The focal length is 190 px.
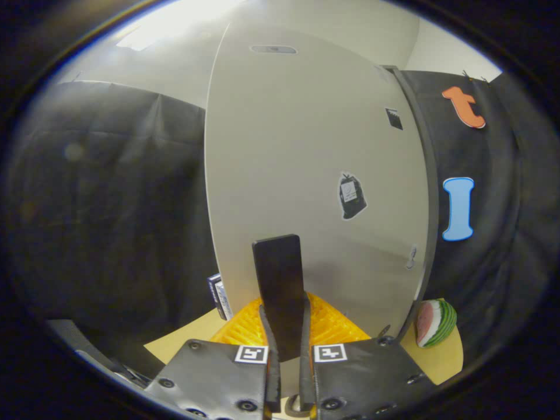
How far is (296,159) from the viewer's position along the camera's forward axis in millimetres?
153

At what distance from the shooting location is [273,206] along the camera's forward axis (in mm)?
149

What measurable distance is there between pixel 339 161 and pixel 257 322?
16.2cm

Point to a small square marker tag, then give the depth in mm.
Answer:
(251, 353), 62 mm

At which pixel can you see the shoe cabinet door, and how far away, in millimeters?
(291,163), 153 millimeters

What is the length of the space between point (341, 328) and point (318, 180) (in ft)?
0.427

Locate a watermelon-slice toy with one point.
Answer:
(436,323)

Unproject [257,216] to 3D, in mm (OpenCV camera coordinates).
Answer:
(-17, 5, 144)

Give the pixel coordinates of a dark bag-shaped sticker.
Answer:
(351, 196)

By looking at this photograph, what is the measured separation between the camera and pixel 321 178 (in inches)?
6.26

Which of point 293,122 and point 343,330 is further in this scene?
point 293,122

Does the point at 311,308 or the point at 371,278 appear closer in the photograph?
the point at 311,308

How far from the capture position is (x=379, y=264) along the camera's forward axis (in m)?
0.175

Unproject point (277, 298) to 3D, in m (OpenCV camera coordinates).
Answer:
(-0.002, 0.072, 0.123)

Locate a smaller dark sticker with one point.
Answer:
(394, 118)

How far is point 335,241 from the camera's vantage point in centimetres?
16.3

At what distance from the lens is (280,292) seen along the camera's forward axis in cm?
12.4

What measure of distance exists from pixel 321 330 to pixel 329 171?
141 millimetres

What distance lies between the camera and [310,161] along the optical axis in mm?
156

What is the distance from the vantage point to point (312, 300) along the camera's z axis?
0.128 metres

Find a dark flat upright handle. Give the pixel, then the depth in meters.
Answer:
(279,286), 0.124 meters

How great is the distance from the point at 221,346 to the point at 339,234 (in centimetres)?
13.8

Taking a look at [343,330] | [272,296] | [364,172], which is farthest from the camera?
[364,172]
